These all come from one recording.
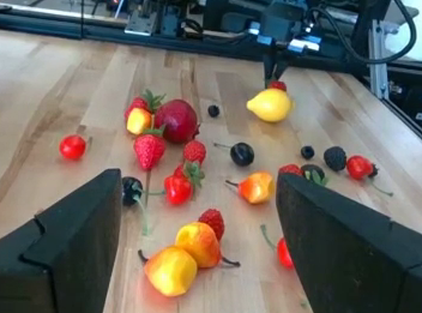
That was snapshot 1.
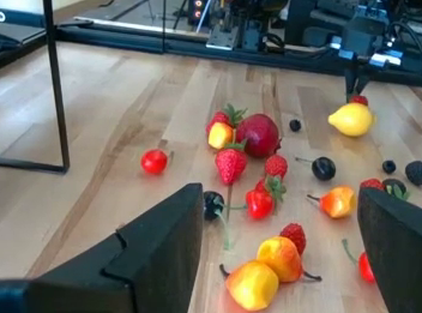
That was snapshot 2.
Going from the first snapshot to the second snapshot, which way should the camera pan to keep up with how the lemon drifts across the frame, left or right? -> right
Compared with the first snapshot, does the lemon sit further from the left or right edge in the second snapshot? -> left
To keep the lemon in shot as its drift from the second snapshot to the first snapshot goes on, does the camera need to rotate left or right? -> left
